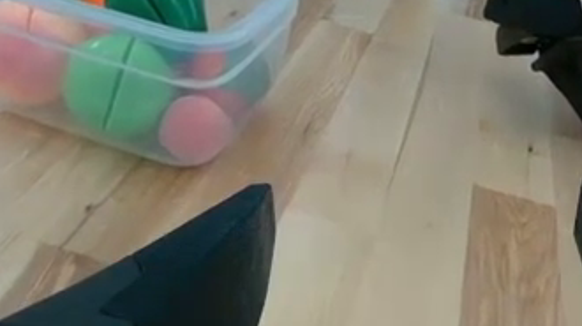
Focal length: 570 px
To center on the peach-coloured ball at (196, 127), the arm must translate left.
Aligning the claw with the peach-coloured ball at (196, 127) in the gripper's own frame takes 8.9 cm to the left and 4.2 cm down.
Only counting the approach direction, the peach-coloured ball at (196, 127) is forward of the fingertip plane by 14.4 cm.
